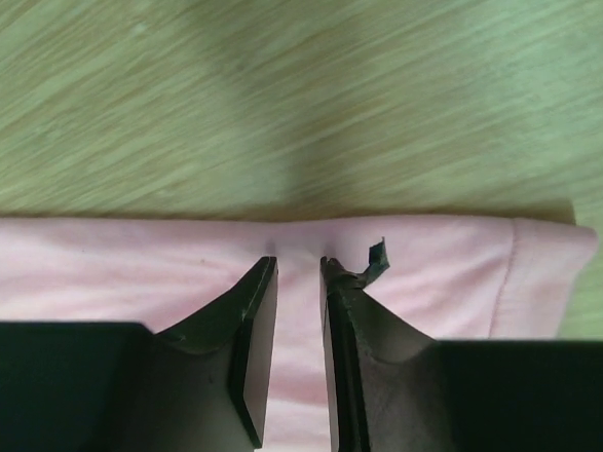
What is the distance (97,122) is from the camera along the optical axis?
14.0cm

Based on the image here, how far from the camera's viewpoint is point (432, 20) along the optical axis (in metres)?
0.11

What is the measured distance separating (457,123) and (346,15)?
46mm

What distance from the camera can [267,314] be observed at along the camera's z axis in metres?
0.11

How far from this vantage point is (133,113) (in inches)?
5.37

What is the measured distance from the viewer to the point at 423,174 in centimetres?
13.3

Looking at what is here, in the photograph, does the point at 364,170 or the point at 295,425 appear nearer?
the point at 364,170

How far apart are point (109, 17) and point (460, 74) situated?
0.11 meters

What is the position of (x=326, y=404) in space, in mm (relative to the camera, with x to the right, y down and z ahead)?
(13, 95, 215)

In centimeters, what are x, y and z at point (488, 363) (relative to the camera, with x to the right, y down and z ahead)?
(1.5, 1.1, 3.3)

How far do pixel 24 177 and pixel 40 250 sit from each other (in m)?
0.04

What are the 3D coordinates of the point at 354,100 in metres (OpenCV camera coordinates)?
(0.016, -0.039, 0.123)

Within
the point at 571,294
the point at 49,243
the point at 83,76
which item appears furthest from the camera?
the point at 49,243

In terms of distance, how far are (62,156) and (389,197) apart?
0.12m

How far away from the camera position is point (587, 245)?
0.453ft

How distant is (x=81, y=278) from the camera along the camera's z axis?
18.9 cm

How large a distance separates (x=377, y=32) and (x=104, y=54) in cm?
8.5

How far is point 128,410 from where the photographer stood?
1.44 inches

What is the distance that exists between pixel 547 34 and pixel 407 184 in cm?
5.7

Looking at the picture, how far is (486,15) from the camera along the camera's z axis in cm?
10.5

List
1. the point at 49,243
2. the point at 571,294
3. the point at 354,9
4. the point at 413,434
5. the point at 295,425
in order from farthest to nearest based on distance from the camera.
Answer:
the point at 295,425, the point at 49,243, the point at 571,294, the point at 354,9, the point at 413,434

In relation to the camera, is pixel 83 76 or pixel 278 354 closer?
pixel 83 76
